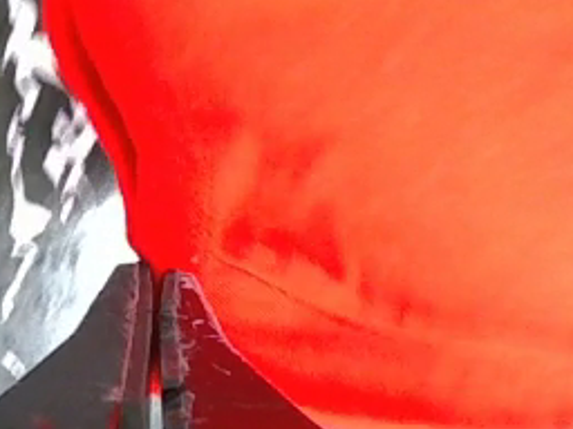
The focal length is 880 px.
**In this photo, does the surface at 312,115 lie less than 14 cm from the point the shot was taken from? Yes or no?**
no

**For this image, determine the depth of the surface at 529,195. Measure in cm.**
The camera is 24 cm from the surface at 529,195.

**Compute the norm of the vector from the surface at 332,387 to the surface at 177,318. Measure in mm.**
I get 127 mm.

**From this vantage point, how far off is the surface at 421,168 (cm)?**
Roughly 23 cm from the viewpoint.

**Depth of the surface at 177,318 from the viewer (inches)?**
5 in, roughly.

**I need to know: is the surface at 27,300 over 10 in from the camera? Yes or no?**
no

